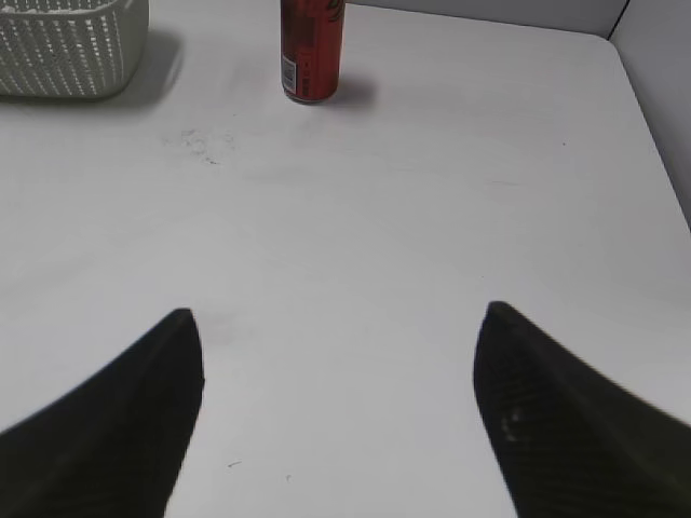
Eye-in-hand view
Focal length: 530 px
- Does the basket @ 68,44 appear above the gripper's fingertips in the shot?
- yes
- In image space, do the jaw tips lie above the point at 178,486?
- yes
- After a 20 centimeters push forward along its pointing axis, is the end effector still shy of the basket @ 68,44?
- yes
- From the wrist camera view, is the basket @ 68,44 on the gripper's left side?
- yes
